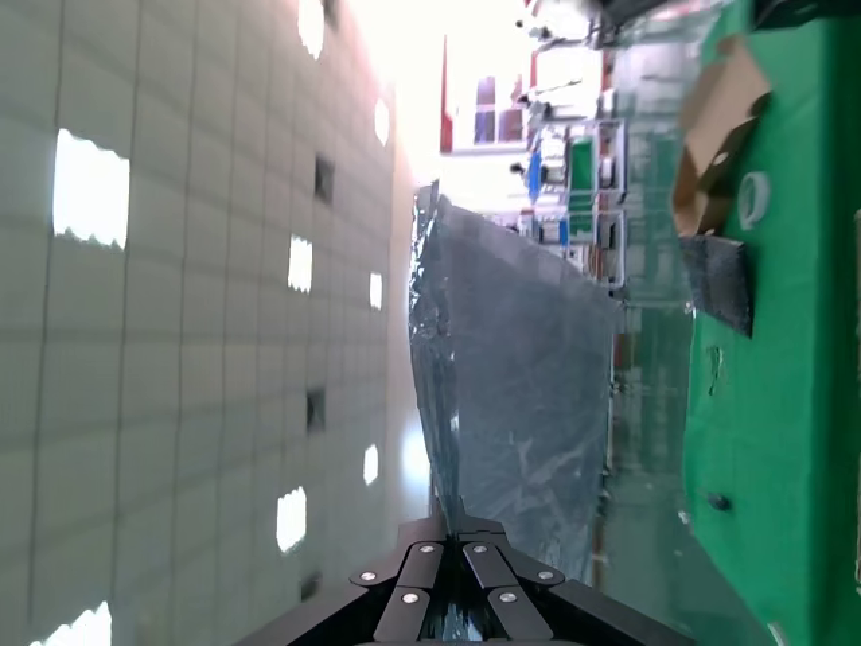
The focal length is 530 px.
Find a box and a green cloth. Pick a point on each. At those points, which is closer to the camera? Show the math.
Box: pixel (721, 111), depth ≈ 102.0 cm
Green cloth: pixel (772, 436), depth ≈ 84.4 cm
Compare the depths: 84.4 < 102.0
Closer to the camera: green cloth
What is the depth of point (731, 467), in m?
1.021
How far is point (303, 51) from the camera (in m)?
5.806
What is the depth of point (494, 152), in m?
8.115
